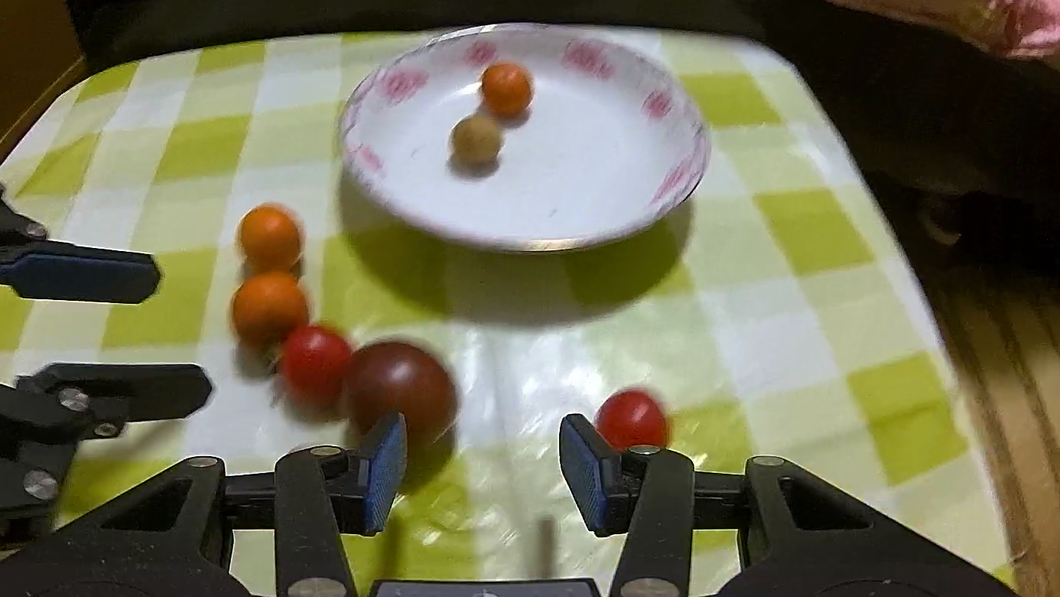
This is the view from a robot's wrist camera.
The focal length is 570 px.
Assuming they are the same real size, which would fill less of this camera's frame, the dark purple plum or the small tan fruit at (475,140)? the small tan fruit
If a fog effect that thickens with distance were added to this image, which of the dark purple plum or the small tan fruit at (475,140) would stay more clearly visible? the dark purple plum
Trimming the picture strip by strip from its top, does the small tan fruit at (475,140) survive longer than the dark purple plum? no
